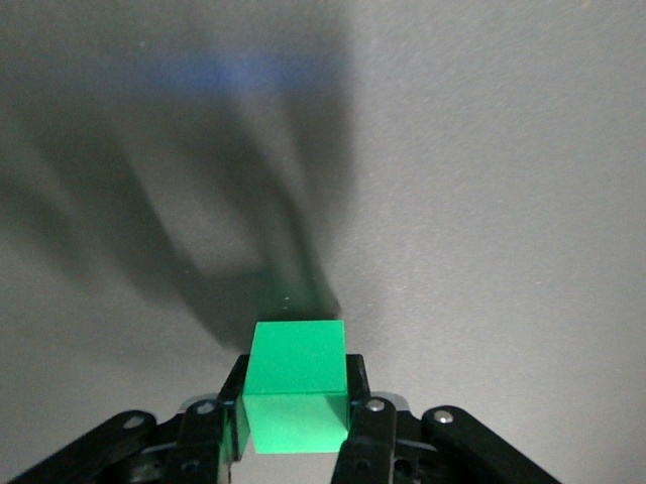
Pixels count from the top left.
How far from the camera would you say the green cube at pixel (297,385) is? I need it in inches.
~5.1 in
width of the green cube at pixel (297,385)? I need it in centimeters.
~3.4 cm
